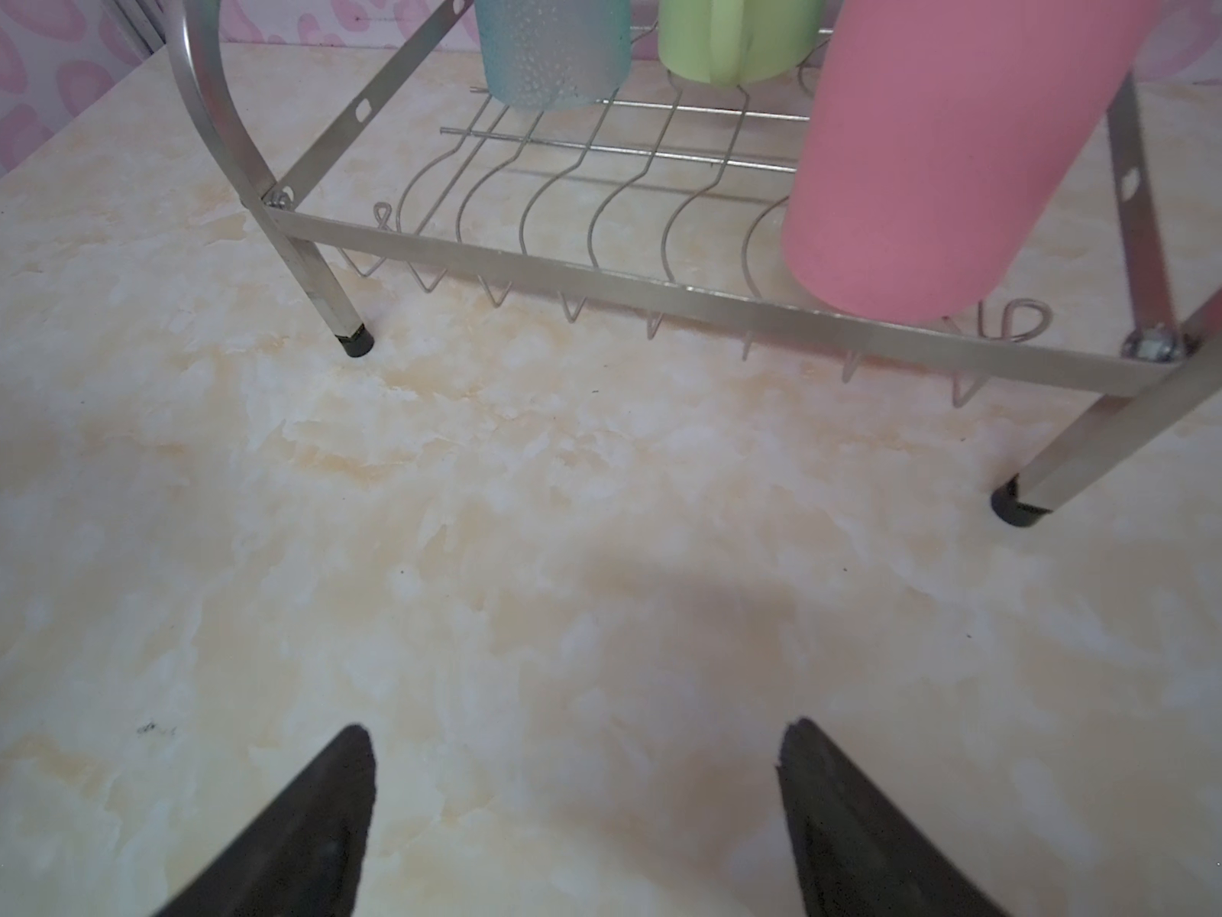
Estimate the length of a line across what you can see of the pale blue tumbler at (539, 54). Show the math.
Real span: about 7.4 cm
Opposite edges: (482, 54), (630, 54)
Span in the image = 630 - 482 = 148 px
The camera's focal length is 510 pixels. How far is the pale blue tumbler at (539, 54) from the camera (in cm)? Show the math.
Distance from the camera = focal length * real span / span in the image = 510 * 7.4 / 148 = 25.5 cm
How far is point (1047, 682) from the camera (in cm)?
16.9
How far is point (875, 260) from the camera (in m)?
0.17
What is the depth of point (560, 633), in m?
0.20
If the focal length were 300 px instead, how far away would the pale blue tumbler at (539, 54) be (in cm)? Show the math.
Distance from the camera = focal length * real span / span in the image = 300 * 7.4 / 148 = 15.0 cm
